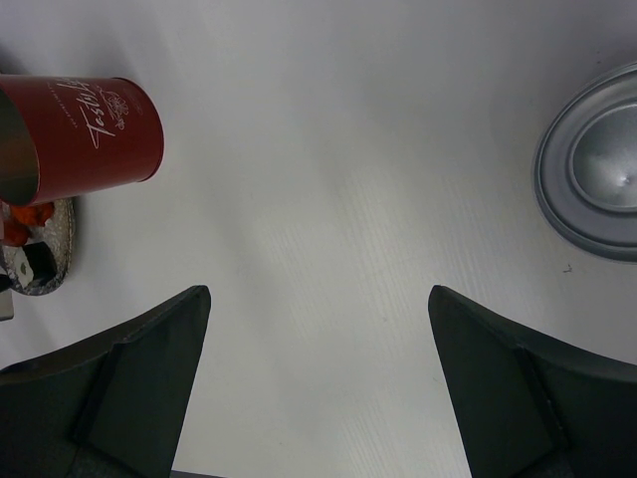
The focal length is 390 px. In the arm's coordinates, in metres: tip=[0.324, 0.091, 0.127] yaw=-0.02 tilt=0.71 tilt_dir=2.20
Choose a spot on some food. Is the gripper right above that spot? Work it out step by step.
Food: pixel (32, 214)
Going straight down, the gripper lands at: (404, 220)
Error right in the image ≈ -0.363 m
Error up in the image ≈ -0.027 m
Image right, in the arm's axes = (cos(yaw), sin(yaw)) = (cos(-0.02), sin(-0.02)) = (1.000, -0.020)
Image up, in the arm's axes = (-sin(yaw), cos(yaw)) = (0.020, 1.000)
Move = error right × image right + error up × image up = -0.363 × (1.000, -0.020) + (-0.027) × (0.020, 1.000) = (-0.364, -0.020) m
New position = tip + move = (0.324, 0.091) + (-0.364, -0.020) = (-0.040, 0.071) m
Length of the move = √((-0.364)² + (-0.020)²) = 0.365 m
Lined up (within 0.02 m)? 0.365 ≥ 0.02, so no
